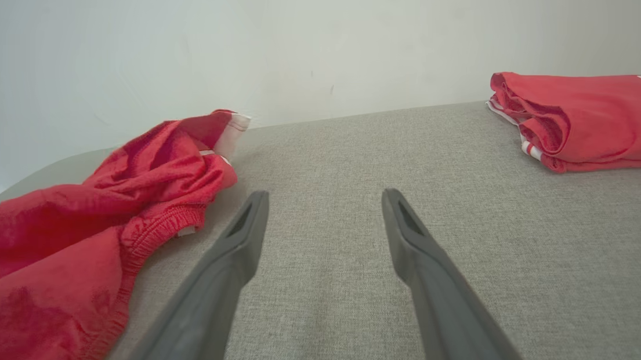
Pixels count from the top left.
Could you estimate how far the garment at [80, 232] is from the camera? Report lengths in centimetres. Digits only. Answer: 21.2
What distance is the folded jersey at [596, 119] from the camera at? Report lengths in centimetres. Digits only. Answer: 19.9
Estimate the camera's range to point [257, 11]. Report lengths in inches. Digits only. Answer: 20.2
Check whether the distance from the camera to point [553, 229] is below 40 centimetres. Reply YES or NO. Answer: YES
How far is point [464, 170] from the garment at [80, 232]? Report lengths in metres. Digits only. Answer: 0.309
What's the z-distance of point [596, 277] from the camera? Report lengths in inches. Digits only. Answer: 5.6
